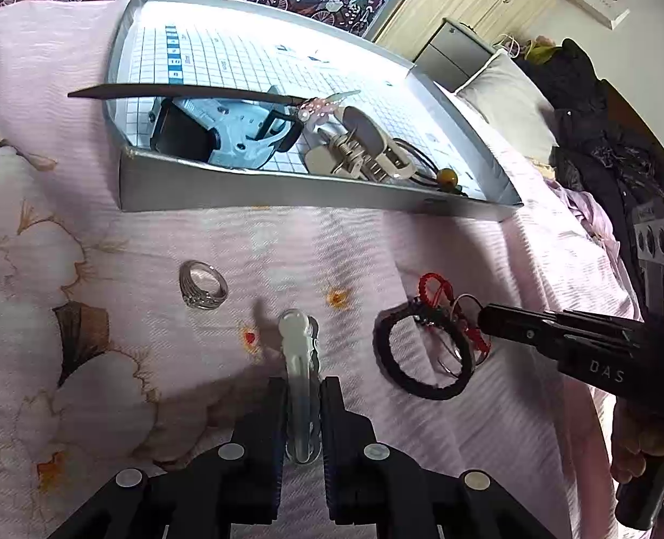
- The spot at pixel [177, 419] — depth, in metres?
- 0.094 m
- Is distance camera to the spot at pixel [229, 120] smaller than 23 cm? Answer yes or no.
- yes
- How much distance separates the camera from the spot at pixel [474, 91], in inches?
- 29.7 in
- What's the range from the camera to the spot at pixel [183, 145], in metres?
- 0.126 m
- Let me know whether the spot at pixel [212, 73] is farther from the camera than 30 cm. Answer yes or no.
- no
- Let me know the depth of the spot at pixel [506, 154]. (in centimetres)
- 45.0 cm
